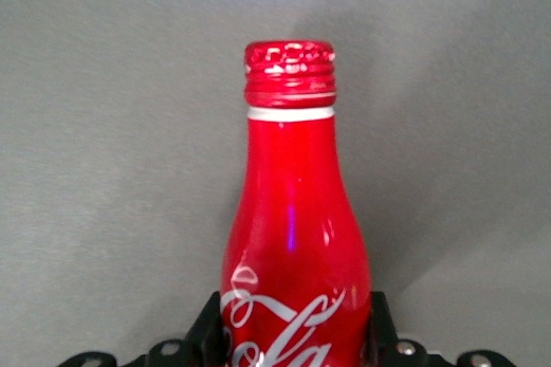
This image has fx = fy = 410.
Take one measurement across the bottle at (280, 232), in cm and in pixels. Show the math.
Real size ~ 3.9 cm
Endpoints: (231, 232), (360, 232)
Size in pixels = 360 - 231 = 129 px
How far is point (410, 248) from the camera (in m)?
0.169
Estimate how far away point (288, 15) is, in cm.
14.4
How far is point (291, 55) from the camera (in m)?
0.108
